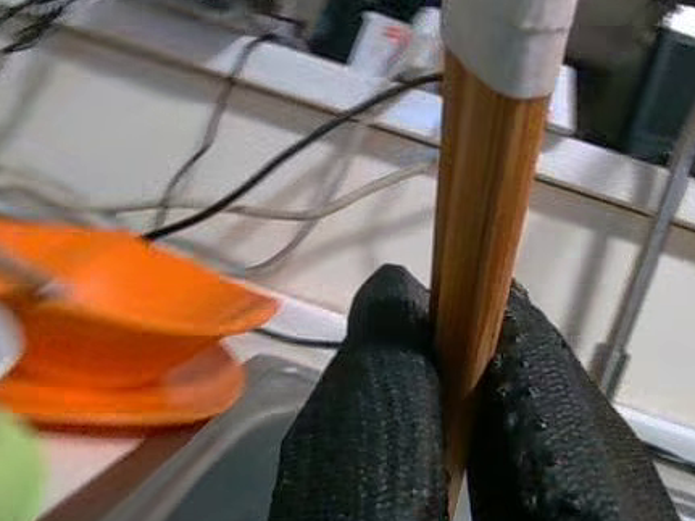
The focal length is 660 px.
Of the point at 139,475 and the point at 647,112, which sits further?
the point at 647,112

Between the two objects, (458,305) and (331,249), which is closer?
(458,305)

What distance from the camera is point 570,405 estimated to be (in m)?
0.064

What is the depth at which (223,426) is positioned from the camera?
367 millimetres

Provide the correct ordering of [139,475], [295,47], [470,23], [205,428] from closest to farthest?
[470,23] → [139,475] → [205,428] → [295,47]

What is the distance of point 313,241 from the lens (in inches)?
22.66

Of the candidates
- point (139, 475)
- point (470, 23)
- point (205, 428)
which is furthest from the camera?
point (205, 428)

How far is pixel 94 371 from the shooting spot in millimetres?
324

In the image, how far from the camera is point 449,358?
71mm

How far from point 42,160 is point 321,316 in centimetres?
28.7

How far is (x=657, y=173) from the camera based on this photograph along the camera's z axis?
0.505 metres

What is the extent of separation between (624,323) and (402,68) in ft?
0.900

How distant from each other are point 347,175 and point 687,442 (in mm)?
378

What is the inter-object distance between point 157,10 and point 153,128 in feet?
0.325

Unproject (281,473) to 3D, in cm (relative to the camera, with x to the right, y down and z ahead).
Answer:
(-0.6, 2.1, 6.4)

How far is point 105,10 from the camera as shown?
1.851 ft

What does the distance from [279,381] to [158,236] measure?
6.23 inches

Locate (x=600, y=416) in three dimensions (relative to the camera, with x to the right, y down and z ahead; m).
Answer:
(0.026, 0.016, 0.064)

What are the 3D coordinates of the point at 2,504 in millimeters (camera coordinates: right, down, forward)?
(-114, 81, 224)

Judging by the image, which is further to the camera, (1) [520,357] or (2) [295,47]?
(2) [295,47]

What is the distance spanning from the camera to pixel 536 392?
0.066 meters

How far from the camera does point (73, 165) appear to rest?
593 millimetres

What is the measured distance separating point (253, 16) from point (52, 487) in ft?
1.312
